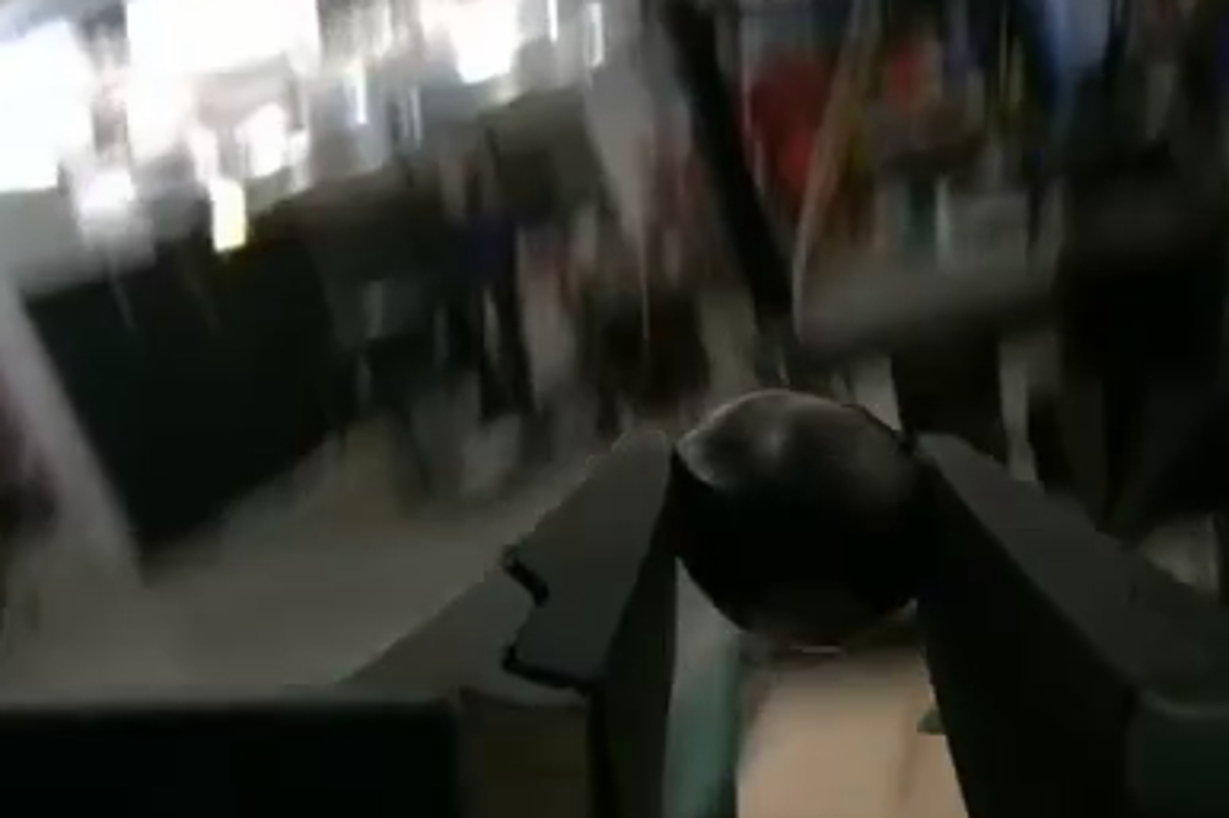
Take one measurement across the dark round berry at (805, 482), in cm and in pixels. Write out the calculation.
Real size ≈ 2.4 cm
Edges: (805, 393), (805, 644)
Apparent size = 644 − 393 = 251 px
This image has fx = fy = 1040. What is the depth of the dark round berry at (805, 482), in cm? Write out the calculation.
Distance from the camera = focal length × real size ÷ apparent size = 1040 × 2.4 ÷ 251 = 9.9 cm
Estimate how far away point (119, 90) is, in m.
3.525
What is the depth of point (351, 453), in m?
3.802
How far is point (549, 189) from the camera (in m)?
3.803
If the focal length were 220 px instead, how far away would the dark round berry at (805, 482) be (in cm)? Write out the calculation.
Distance from the camera = focal length × real size ÷ apparent size = 220 × 2.4 ÷ 251 = 2.1 cm
